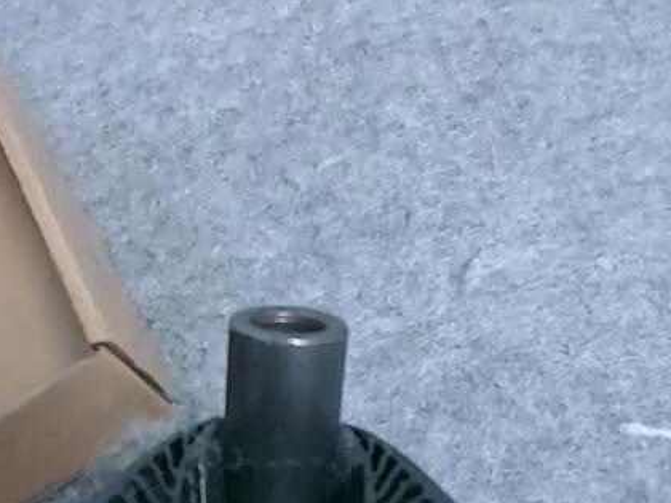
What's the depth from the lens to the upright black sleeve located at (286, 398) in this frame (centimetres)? The camera is 10.6cm from the upright black sleeve located at (286, 398).
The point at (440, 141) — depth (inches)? About 9.8in.
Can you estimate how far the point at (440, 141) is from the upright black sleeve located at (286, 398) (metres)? I'd say 0.160m.
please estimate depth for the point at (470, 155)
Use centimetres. 24.3cm, roughly.
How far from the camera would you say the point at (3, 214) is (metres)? Roughly 0.265m from the viewpoint.
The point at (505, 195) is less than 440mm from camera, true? Yes.
